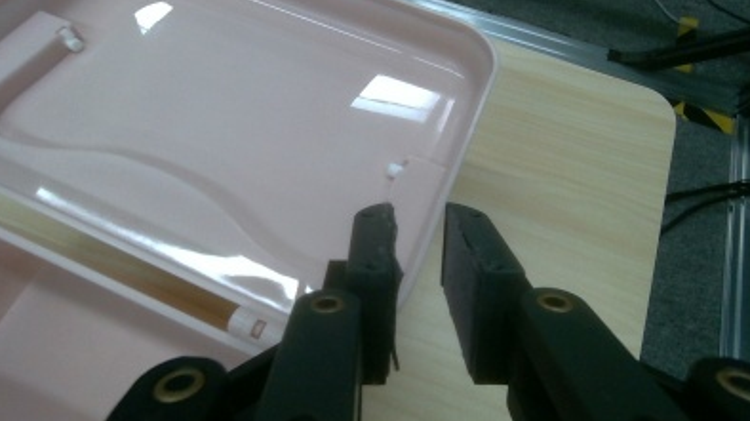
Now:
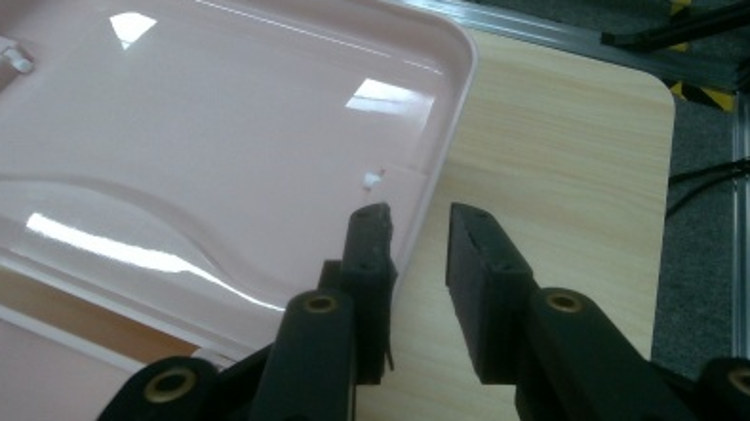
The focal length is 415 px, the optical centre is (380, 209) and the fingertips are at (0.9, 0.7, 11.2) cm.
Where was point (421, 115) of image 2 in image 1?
[442, 113]
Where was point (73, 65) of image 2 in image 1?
[121, 46]
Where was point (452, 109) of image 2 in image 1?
[472, 110]
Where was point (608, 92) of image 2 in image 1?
[614, 104]
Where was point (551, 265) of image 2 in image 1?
[550, 264]
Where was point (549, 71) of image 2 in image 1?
[559, 81]
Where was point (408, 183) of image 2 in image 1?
[430, 176]
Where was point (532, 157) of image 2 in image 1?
[538, 161]
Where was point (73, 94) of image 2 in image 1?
[120, 73]
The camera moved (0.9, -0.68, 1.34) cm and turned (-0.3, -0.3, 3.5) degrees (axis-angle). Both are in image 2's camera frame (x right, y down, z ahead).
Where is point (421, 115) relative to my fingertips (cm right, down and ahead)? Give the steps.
In image 1: (442, 113)
Lens distortion: small
Without the rotation = (442, 113) rotated by (0.3, 0.3, -3.5) degrees = (438, 107)
Parallax in x = 438 − 421 = 17 px
Pixels from centre = 438 − 380 = 58 px
Depth = (focal length × move right − pixels from centre × move ahead) / parallax = (415 × 0.9 − 58 × 1.34) / 17 = (373.5 − 77.72) / 17 = 295.78 / 17 = 17.4 cm
Right of the camera = (x − centre x) × depth / focal length = (421 − 380) × 17.4 / 415 = 1.7 cm
Down from the camera = (y − centre y) × depth / focal length = (115 − 209) × 17.4 / 415 = -3.9 cm
Offset = (right, down, depth) − fingertips = (1.7, -3.9, 17.4) − (0.9, 0.7, 11.2) = (0.8, -4.6, 6.2) cm
Between the fingers? no
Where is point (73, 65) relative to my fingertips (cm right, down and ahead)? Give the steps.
In image 1: (121, 46)
Lens distortion: small
Without the rotation = (121, 46) rotated by (0.3, 0.3, -3.5) degrees = (114, 60)
Parallax in x = 114 − 73 = 41 px
Pixels from centre = 114 − 380 = -266 px
Depth = (focal length × move right − pixels from centre × move ahead) / parallax = (415 × 0.9 − (-266) × 1.34) / 41 = (373.5 − (-356.44)) / 41 = 729.94 / 41 = 17.8 cm
Right of the camera = (x − centre x) × depth / focal length = (73 − 380) × 17.8 / 415 = -13.2 cm
Down from the camera = (y − centre y) × depth / focal length = (65 − 209) × 17.8 / 415 = -6.2 cm
Offset = (right, down, depth) − fingertips = (-13.2, -6.2, 17.8) − (0.9, 0.7, 11.2) = (-14.1, -6.9, 6.6) cm
Between the fingers? no
